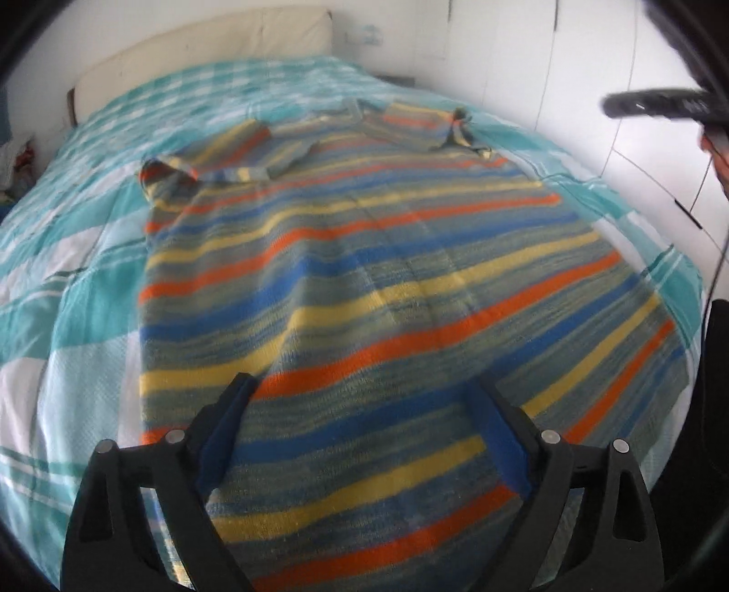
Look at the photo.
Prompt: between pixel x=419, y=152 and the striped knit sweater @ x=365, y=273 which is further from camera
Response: pixel x=419, y=152

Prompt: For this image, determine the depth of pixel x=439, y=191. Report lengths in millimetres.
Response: approx. 198 millimetres

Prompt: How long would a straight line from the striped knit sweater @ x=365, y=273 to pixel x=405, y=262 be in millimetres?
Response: approx. 23 millimetres

